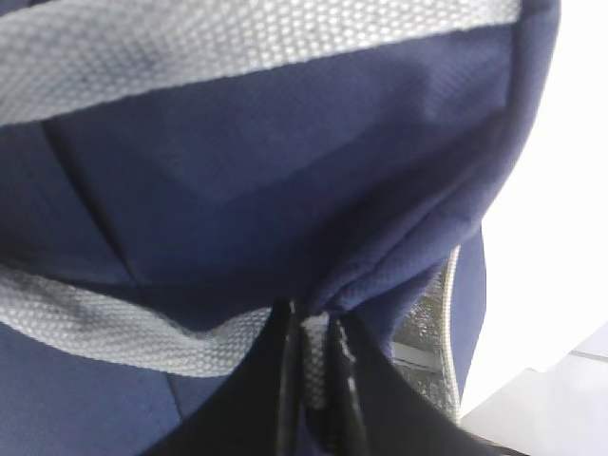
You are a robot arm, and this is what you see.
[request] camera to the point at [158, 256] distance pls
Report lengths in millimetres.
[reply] That's 122 millimetres.
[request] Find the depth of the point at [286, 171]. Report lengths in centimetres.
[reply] Close to 11.9 centimetres.
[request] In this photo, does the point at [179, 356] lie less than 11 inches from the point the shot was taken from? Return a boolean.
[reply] true
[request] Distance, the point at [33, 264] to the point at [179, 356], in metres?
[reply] ~0.043 metres
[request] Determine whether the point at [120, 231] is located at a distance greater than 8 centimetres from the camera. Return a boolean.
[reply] true
